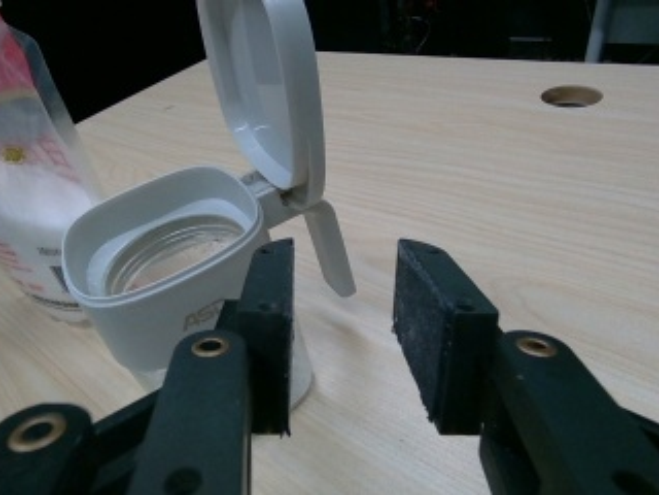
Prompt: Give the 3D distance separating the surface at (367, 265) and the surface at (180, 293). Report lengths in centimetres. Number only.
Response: 15.9

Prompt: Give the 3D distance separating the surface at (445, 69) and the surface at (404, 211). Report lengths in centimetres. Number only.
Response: 28.0

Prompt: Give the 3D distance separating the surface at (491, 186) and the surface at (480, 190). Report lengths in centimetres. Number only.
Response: 0.8

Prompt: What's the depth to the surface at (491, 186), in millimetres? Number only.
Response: 329

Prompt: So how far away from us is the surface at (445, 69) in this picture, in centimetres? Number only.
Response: 52.1

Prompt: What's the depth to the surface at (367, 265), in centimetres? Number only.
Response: 28.5

